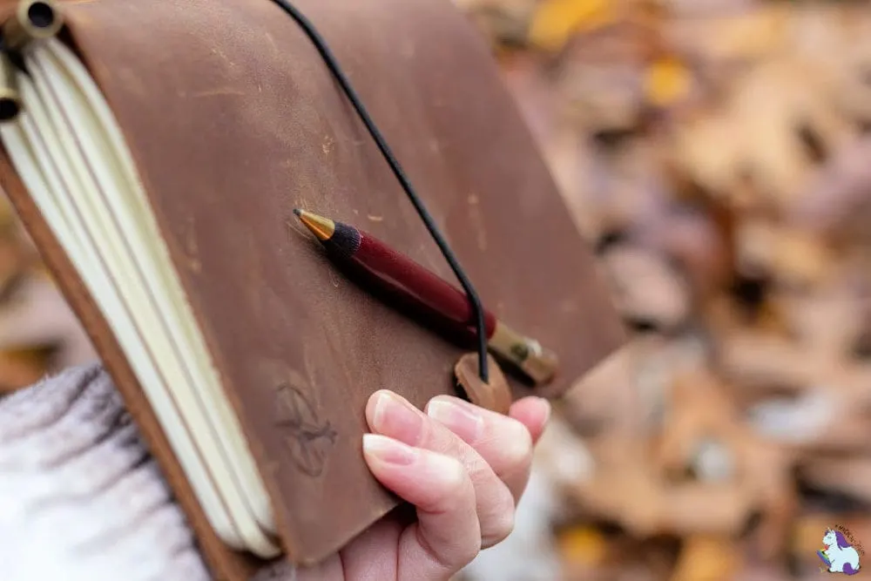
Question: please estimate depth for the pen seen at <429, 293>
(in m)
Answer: 0.340 m

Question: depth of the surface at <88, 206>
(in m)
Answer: 0.295 m

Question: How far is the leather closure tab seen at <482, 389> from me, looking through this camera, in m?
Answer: 0.359 m

